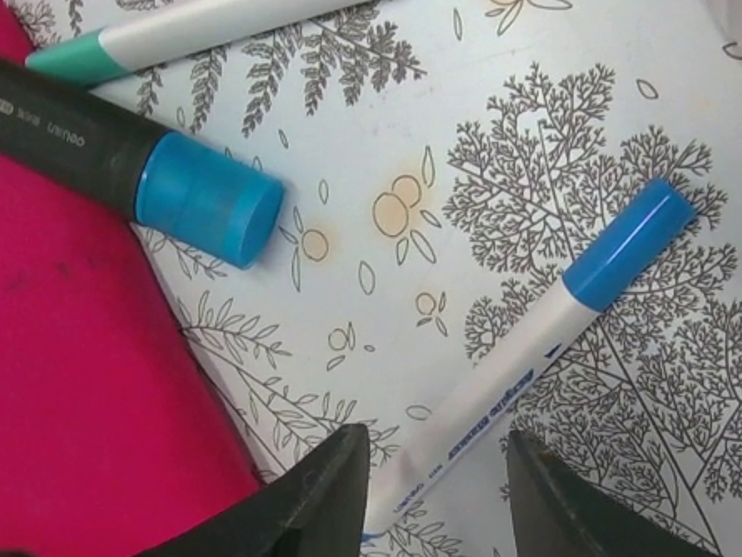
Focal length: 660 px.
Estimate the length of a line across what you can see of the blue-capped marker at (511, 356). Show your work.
Physical span ≈ 1.2 cm
Edges: (498, 344), (535, 378)
Span in pixels = √((535 - 498)² + (378 - 344)²) = 50 px
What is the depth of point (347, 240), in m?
0.174
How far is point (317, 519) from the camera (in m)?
0.092
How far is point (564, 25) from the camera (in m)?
0.145
